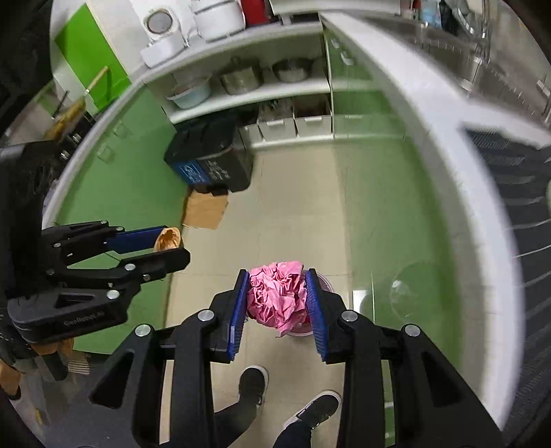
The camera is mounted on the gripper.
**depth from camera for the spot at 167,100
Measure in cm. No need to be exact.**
102

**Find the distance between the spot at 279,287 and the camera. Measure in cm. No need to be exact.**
11

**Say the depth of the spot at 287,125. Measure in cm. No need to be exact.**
112

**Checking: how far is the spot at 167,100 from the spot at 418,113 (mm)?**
1351

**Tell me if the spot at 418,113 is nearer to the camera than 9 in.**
Yes.

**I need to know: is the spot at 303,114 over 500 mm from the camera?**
Yes.

